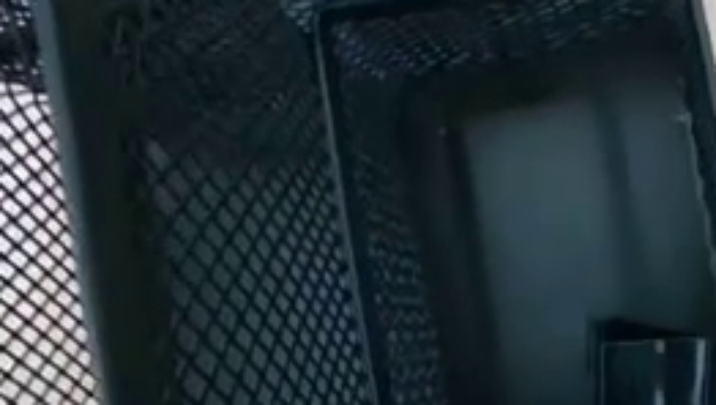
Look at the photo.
From where the picture was taken, the point at x=476, y=398 is about 152 mm away.
Seen from the camera, the point at x=455, y=217 lies at a depth of 158 mm.
The straight-line distance between the point at x=460, y=395 and the point at x=643, y=4 is 74 mm.
The point at x=588, y=102 appears at a camera distance of 153 mm.
The range from the camera to the point at x=460, y=395 is 153 mm.
